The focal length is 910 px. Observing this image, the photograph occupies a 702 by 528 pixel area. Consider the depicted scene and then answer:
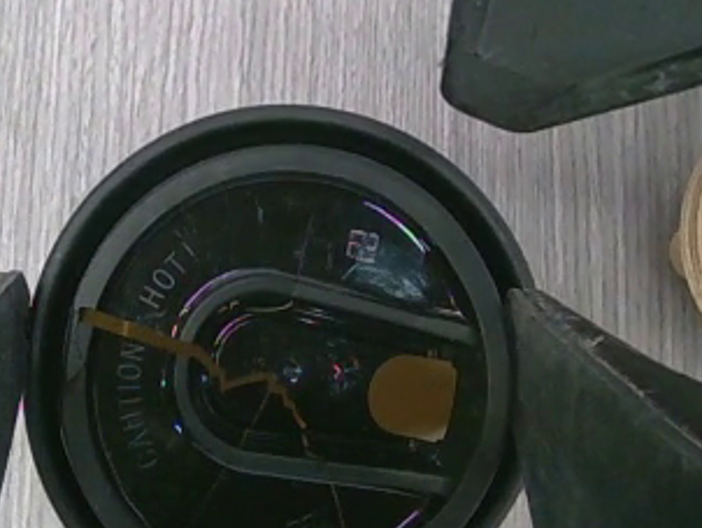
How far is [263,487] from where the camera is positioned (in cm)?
13.9

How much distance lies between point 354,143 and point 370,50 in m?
0.13

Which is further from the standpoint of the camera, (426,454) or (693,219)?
(693,219)

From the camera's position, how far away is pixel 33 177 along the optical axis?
0.25 m

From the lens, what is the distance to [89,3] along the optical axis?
25.9 centimetres

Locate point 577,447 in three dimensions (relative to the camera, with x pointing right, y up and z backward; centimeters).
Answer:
(2.8, -2.3, -11.8)

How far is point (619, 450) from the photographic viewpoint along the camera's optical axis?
0.10 m

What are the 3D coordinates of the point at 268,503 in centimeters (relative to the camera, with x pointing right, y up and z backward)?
(-1.3, -3.6, -13.9)

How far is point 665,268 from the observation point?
0.30 meters

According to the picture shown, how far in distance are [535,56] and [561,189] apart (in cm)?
19.0

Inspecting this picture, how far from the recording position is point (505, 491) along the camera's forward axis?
14.9 centimetres

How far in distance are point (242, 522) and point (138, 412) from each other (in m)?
0.02

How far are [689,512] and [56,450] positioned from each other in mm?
91

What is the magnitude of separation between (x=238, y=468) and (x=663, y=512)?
6.7cm

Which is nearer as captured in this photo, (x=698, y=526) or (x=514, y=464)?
(x=698, y=526)

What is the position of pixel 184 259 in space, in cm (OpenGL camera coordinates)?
(-2.6, 0.1, -14.3)

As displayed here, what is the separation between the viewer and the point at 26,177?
0.25m

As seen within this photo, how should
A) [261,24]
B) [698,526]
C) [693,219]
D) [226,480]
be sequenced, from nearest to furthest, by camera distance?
[698,526], [226,480], [693,219], [261,24]

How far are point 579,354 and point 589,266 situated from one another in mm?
180

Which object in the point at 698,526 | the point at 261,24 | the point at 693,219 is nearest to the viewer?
the point at 698,526

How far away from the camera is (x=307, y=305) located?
0.473 feet

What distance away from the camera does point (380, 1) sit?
0.916 feet

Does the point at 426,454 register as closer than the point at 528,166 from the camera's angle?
Yes
